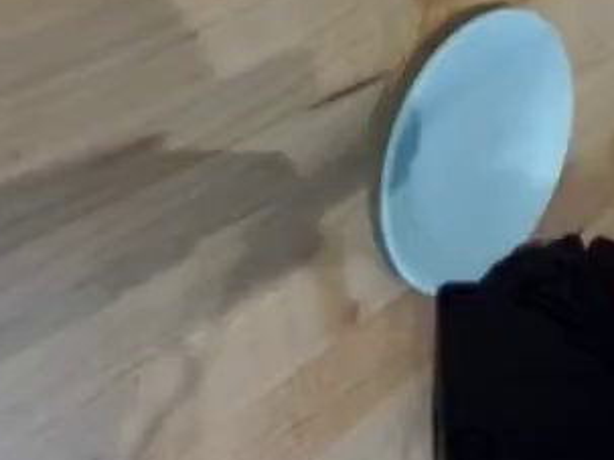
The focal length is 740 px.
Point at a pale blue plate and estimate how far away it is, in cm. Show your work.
Position in the image: (477, 142)
Edges: (423, 290), (530, 10)
Size in the image = sqrt((530 - 423)**2 + (290 - 10)**2) = 300 px
Actual size ~ 11.3 cm
Depth = focal length * actual size / size in the image = 740 * 11.3 / 300 = 27.9 cm
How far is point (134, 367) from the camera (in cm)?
20.8
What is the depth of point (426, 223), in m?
0.28
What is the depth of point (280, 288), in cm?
24.0
